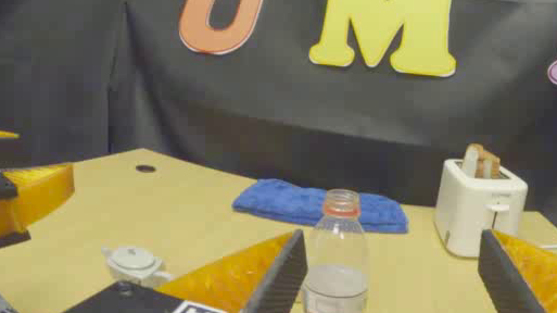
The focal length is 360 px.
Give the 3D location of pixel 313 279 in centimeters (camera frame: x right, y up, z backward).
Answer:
(2.2, -12.6, -29.6)

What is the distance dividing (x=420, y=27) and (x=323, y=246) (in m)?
0.620

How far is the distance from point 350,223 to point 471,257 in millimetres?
386

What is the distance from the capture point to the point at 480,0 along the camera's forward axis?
1.905 ft

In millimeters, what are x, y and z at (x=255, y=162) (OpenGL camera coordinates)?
(-64, -20, -961)

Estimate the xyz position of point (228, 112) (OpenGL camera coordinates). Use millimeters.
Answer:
(-142, 131, -964)

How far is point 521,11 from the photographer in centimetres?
52.9

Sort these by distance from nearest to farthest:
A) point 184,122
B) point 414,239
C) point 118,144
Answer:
1. point 414,239
2. point 184,122
3. point 118,144

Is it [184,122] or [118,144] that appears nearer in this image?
[184,122]

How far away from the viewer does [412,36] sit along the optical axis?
2.237 ft

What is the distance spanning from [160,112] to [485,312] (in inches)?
42.61

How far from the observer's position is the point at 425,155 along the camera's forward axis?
730 mm

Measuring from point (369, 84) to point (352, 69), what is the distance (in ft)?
0.198

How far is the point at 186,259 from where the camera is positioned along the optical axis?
0.532m

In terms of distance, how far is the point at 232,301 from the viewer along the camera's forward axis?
10.6 centimetres

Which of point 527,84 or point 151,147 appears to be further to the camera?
point 151,147

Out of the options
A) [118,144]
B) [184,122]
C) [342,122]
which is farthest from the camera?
[118,144]

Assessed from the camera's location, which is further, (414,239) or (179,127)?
(179,127)

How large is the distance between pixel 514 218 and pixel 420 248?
0.598ft

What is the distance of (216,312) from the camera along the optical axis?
0.091m

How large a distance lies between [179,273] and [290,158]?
0.498 meters

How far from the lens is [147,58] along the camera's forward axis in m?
1.115

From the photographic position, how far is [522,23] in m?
0.533
